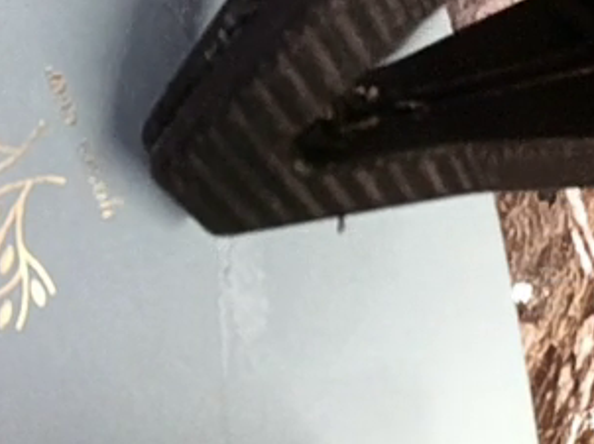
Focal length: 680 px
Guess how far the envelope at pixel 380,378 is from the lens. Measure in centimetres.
The depth is 11.0 cm.
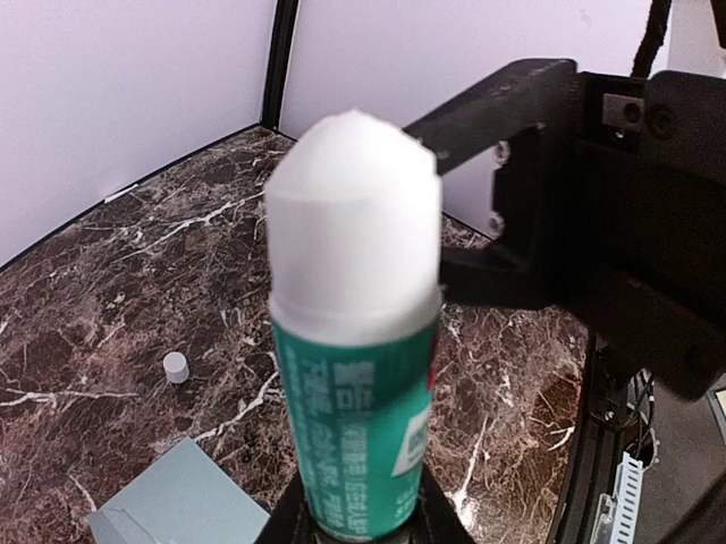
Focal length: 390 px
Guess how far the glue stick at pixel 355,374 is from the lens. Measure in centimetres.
The depth is 4.8 cm.
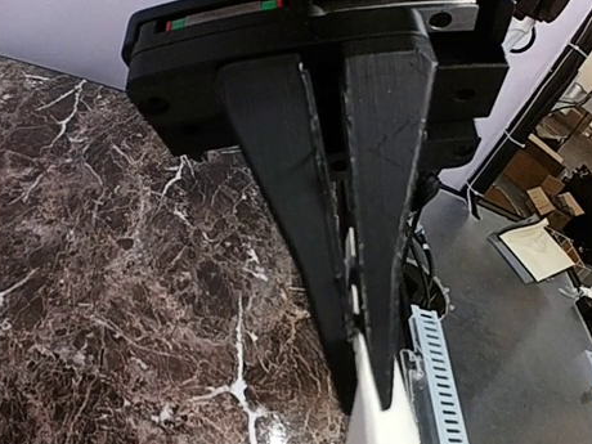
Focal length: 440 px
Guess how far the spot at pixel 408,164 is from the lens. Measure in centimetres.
The depth is 8.9 cm.
